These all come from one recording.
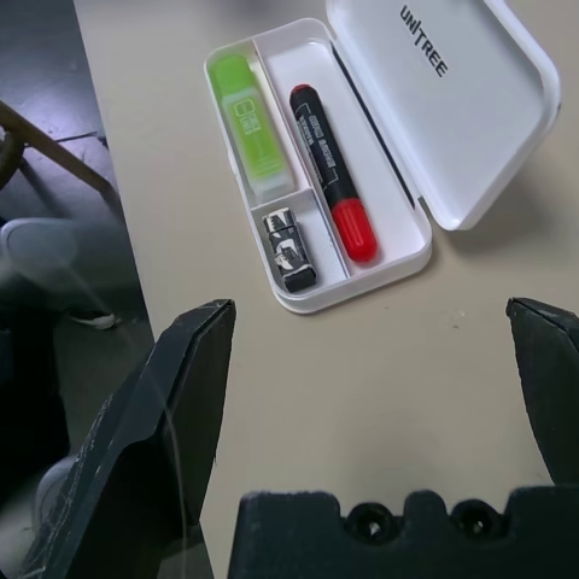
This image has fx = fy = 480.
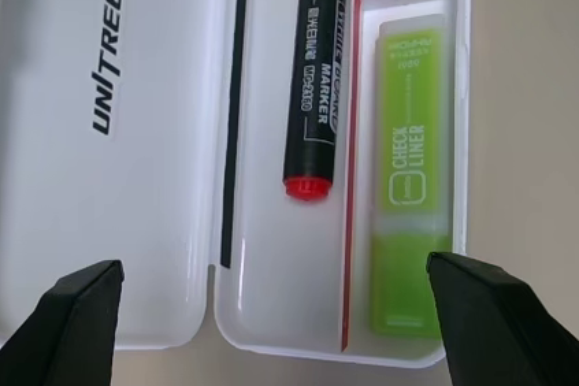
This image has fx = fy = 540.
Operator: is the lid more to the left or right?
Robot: left
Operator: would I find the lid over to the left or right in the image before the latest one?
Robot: right
